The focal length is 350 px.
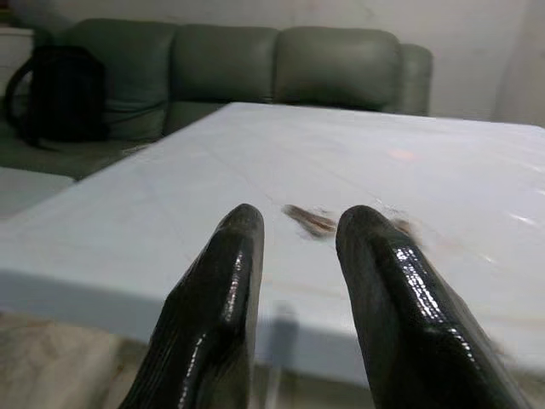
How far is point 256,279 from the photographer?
7.6 cm

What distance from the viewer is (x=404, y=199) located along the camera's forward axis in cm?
37.5

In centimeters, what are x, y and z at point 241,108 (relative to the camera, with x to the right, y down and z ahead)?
(-7.4, -22.2, 83.8)

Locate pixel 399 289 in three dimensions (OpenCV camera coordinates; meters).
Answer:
(0.024, 0.016, 0.063)

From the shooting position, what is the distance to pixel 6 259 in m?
0.235

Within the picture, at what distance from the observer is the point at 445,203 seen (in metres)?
0.372

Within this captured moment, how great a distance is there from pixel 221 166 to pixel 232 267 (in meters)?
0.388

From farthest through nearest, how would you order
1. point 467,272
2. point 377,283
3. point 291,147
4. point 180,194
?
point 291,147
point 180,194
point 467,272
point 377,283

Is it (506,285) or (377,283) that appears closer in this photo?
(377,283)

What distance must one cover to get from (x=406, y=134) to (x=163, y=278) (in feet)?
2.074

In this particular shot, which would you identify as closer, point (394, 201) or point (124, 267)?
point (124, 267)

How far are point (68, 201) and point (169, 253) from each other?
0.145 metres

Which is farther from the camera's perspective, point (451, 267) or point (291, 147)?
point (291, 147)

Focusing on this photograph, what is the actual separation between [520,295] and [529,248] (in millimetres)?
80

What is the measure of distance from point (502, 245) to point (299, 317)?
0.207m

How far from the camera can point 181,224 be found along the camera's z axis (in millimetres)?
296

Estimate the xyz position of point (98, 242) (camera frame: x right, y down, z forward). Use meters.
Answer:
(-0.133, 0.033, 0.264)

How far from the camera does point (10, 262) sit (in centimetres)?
23.2

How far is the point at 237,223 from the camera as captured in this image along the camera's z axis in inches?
3.24

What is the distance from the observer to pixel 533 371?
6.89 inches

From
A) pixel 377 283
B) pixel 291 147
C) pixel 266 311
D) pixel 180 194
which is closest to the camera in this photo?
pixel 377 283

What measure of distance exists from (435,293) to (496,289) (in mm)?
222

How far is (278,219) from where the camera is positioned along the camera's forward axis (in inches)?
12.35
